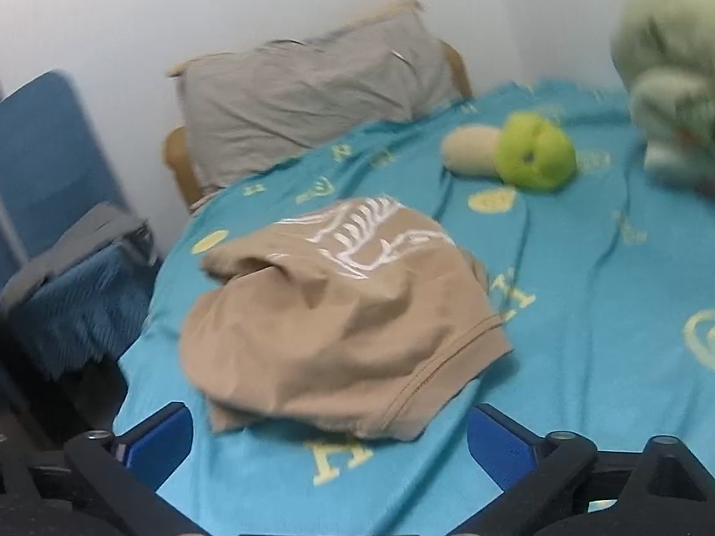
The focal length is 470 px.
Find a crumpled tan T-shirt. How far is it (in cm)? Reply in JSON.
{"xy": [344, 318], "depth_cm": 30.0}
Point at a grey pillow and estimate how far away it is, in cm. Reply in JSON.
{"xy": [312, 90], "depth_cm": 101.8}
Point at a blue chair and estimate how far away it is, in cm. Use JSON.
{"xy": [43, 211], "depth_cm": 117.6}
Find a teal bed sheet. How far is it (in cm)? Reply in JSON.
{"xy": [610, 312], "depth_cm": 31.6}
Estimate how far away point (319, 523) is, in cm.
24.7
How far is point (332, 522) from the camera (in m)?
0.24
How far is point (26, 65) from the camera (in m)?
1.05
